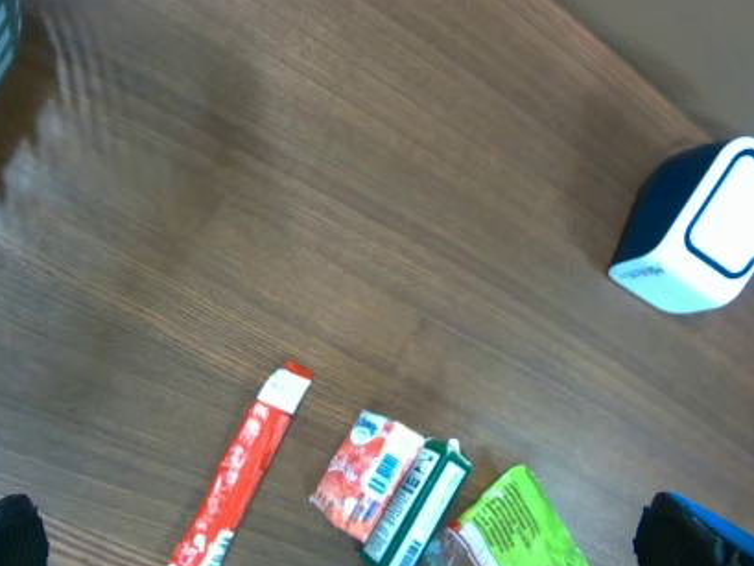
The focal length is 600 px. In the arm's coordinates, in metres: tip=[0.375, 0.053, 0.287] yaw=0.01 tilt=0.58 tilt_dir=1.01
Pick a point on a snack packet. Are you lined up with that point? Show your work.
Snack packet: pixel (377, 452)
Going straight down, the gripper lands at: (182, 377)
Offset right in the picture ≈ 0.113 m
Offset up in the picture ≈ -0.045 m
Picture right, in the arm's axes = (cos(yaw), sin(yaw)) = (cos(0.01), sin(0.01)) = (1.000, 0.010)
Picture up, in the arm's axes = (-sin(yaw), cos(yaw)) = (-0.010, 1.000)
Move = offset right * picture right + offset up * picture up = 0.113 * (1.000, 0.010) + (-0.045) * (-0.010, 1.000) = (0.113, -0.044) m
Goal = tip + move = (0.375, 0.053) + (0.113, -0.044) = (0.488, 0.009) m
Length of the move = sqrt(0.113^2 + (-0.044)^2) = 0.121 m
Lined up (within 0.02 m)? 0.121 >= 0.02, so no
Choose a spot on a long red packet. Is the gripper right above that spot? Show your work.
Long red packet: pixel (198, 559)
Going straight down, the gripper lands at: (182, 377)
Offset right in the picture ≈ 0.009 m
Offset up in the picture ≈ -0.114 m
Picture right, in the arm's axes = (cos(yaw), sin(yaw)) = (cos(0.01), sin(0.01)) = (1.000, 0.010)
Picture up, in the arm's axes = (-sin(yaw), cos(yaw)) = (-0.010, 1.000)
Move = offset right * picture right + offset up * picture up = 0.009 * (1.000, 0.010) + (-0.114) * (-0.010, 1.000) = (0.010, -0.114) m
Goal = tip + move = (0.375, 0.053) + (0.010, -0.114) = (0.385, -0.061) m
Length of the move = sqrt(0.010^2 + (-0.114)^2) = 0.114 m
Lined up (within 0.02 m)? 0.114 >= 0.02, so no
